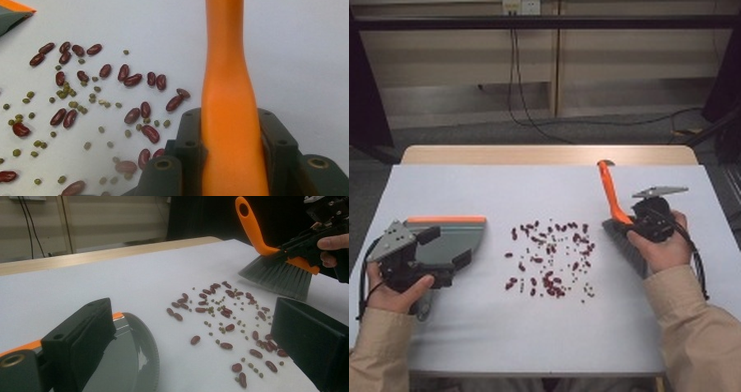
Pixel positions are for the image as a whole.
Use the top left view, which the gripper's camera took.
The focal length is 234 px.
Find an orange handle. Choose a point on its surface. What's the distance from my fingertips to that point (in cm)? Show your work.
Where the fingertips would meet: at (223, 126), depth ≈ 11.2 cm
Orange handle: at (228, 92), depth ≈ 9.0 cm
Forward = object depth − fingertip depth = 9.0 − 11.2 = -2.2 cm
Right of the fingertips ≈ 0.0 cm
Down from the fingertips ≈ -1.4 cm
Total distance = √(forward² + right² + down²) = √((-2.2)² + 0.0² + (-1.4)²) = 2.6 cm
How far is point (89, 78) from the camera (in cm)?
20.9
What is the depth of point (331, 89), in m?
0.18
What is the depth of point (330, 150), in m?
0.16
